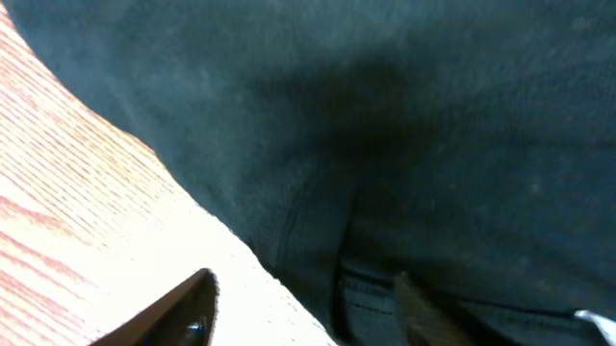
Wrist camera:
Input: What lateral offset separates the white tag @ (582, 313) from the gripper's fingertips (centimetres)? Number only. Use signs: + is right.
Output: 8.3
